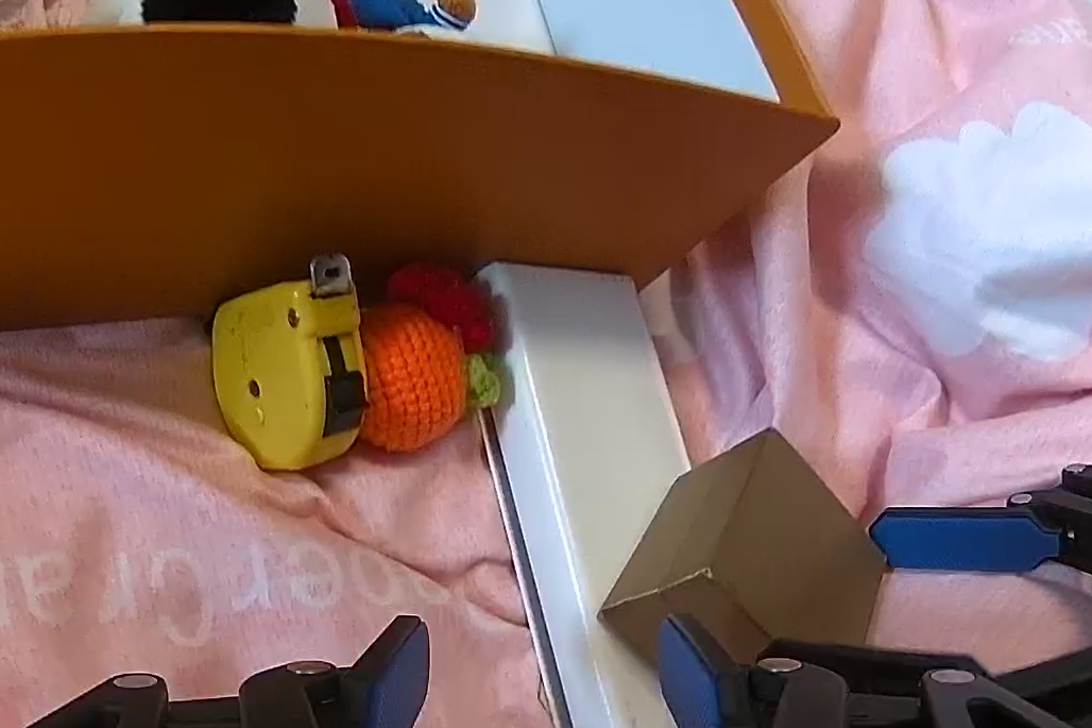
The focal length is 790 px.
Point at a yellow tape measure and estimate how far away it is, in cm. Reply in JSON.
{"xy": [287, 372], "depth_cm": 19.4}
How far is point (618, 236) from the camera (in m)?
0.243
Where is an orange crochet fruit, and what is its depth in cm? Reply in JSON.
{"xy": [409, 393], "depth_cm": 21.0}
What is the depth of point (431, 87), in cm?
15.7
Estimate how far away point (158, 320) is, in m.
0.211
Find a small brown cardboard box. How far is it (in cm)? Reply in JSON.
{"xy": [749, 553], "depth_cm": 19.3}
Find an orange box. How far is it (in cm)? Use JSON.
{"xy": [228, 181], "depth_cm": 16.5}
